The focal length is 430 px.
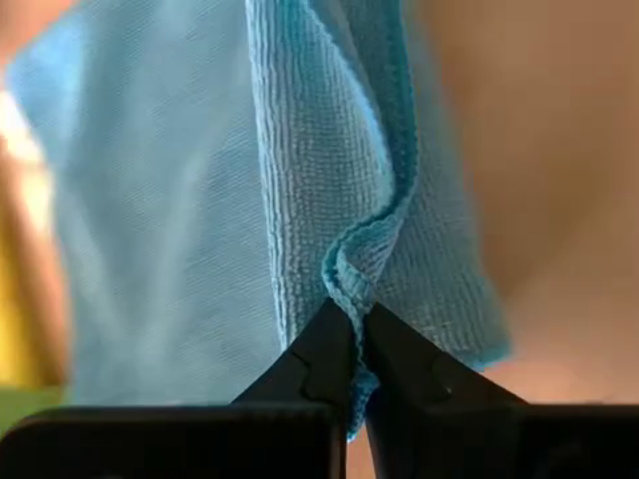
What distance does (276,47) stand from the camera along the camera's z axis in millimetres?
134

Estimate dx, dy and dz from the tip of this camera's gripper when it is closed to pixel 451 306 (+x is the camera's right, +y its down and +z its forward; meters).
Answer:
(0.031, 0.001, 0.023)

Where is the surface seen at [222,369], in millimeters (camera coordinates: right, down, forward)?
(-40, 53, 177)

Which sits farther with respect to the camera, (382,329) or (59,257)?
(59,257)

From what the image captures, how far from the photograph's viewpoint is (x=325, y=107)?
0.133 metres

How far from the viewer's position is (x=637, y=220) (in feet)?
0.399

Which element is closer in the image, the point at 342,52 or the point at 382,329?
the point at 382,329

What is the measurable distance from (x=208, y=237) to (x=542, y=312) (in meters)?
0.126

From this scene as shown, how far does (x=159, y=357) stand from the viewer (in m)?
0.191

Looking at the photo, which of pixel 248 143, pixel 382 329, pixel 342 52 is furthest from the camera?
pixel 248 143

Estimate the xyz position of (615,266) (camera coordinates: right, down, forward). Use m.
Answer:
(0.086, 0.008, 0.124)

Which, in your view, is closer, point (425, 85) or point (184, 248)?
point (425, 85)

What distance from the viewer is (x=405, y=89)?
0.133 metres

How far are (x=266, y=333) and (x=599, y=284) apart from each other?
0.114m

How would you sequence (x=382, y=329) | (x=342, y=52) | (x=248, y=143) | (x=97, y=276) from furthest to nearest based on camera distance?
(x=97, y=276) > (x=248, y=143) > (x=342, y=52) > (x=382, y=329)

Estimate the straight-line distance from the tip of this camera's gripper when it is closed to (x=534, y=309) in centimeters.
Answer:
6.2

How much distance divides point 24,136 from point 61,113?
3.4 centimetres

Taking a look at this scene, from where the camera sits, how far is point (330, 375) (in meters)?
0.066

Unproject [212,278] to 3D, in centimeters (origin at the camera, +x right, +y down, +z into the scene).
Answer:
(-4.4, 1.6, 17.8)

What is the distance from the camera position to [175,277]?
0.187m

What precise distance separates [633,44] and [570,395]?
10.3 cm

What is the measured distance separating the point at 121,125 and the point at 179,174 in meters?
0.041

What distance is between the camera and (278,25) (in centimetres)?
13.5

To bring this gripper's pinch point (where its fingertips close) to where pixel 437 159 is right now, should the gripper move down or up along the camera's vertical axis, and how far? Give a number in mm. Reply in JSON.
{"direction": "up", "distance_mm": 46}

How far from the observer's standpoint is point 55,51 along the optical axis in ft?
0.678

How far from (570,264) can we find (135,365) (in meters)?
0.182

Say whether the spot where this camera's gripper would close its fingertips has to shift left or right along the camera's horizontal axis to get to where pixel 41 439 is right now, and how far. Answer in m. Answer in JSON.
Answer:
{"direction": "left", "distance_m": 0.032}
